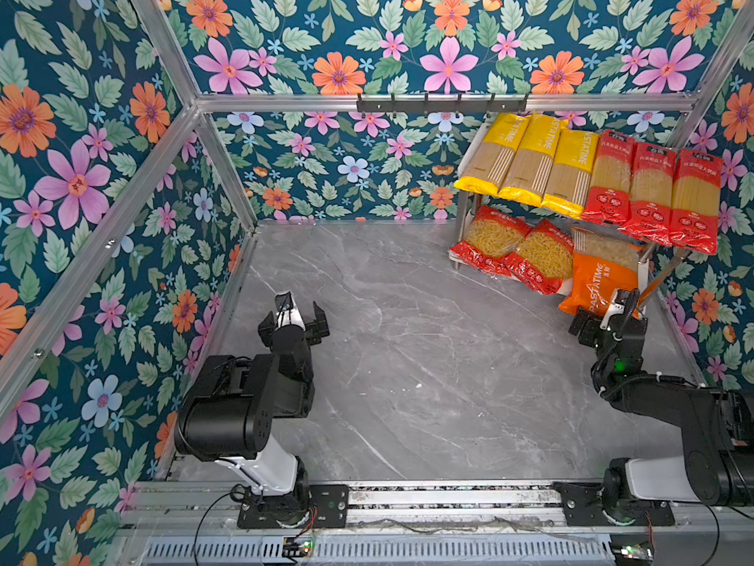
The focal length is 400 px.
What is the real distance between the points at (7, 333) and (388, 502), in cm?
66.8
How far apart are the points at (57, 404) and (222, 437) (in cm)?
38.3
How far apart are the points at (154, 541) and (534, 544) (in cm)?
69.5
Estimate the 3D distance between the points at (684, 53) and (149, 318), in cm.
129.5
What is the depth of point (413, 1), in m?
0.789
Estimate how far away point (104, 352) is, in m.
0.721
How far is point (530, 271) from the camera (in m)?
0.982
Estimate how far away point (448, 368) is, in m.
0.943
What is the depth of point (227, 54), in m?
0.877
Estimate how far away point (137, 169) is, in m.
0.790
